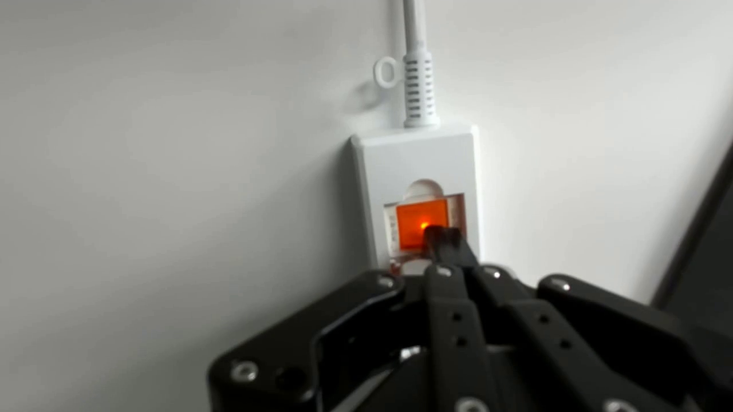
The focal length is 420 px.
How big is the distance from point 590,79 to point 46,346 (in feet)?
0.985

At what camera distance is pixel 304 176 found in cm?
20.1

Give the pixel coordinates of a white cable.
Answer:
(415, 26)

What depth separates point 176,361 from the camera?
0.729ft

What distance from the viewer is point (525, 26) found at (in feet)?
0.627

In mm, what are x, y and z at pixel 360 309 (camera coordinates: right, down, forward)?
(-2, 26, 106)

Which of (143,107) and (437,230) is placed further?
(143,107)

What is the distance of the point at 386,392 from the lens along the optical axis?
0.274 feet

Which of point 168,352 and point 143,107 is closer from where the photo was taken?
point 143,107

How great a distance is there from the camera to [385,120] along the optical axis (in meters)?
0.196

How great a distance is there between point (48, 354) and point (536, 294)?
0.237 meters

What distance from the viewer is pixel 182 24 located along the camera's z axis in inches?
7.01

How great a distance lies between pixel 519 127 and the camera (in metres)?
0.204

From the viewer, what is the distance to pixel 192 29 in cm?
17.9

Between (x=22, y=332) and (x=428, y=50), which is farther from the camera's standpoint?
(x=22, y=332)

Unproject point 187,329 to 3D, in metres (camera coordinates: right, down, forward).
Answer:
(-0.093, 0.063, 0.218)

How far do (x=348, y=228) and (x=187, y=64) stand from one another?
0.339 feet

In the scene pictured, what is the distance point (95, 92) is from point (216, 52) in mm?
56

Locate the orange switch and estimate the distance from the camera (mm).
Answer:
(412, 220), 178 mm
